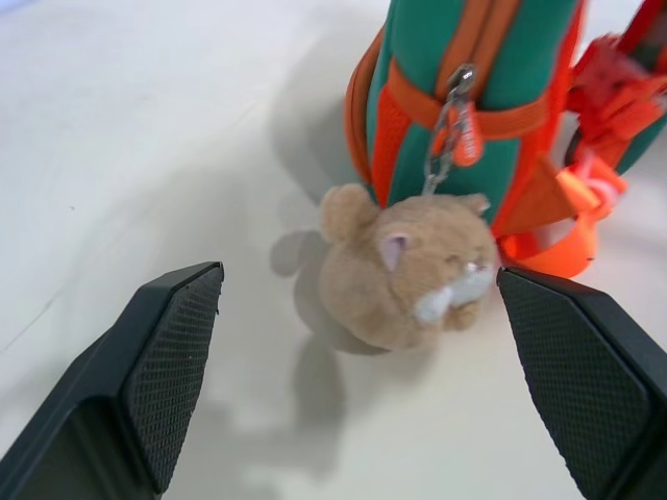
Operator: what depth is the spot at pixel (398, 382) at
Robot: 16.7 centimetres
Operator: Let me check the distance from the charm at (401, 272) to the spot at pixel (521, 130).
Robot: 6.8 centimetres
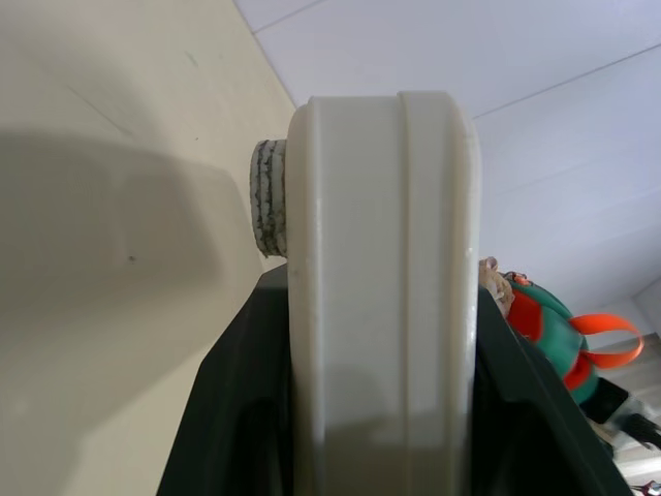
Operator: what depth is the box at (382, 258) at
Robot: 6.1 centimetres
Operator: Let me check the distance from the box at (382, 258) to the spot at pixel (542, 178).
Robot: 91.1 centimetres
